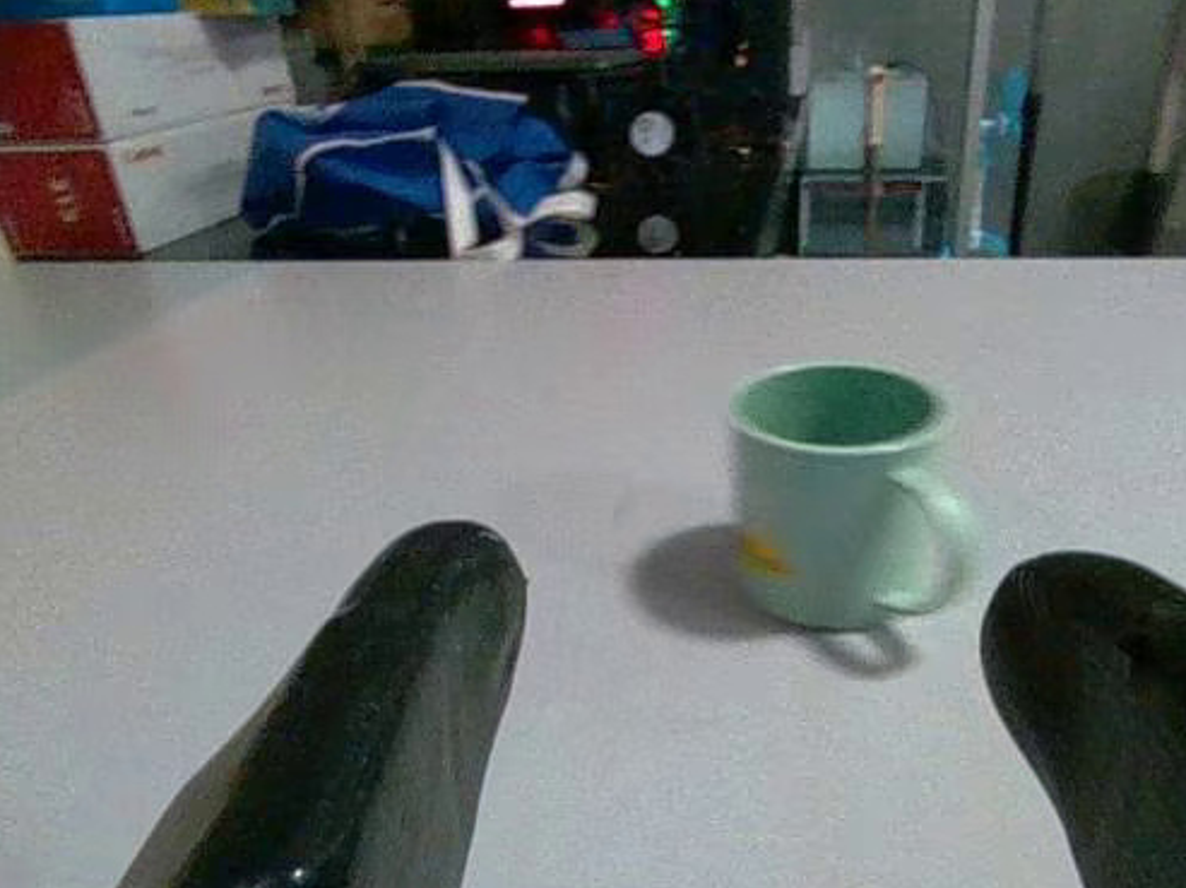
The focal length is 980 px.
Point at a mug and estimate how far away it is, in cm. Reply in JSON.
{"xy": [840, 492], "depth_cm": 33.2}
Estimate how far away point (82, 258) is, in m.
0.94
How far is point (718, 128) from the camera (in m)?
1.11
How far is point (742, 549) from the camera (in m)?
0.38
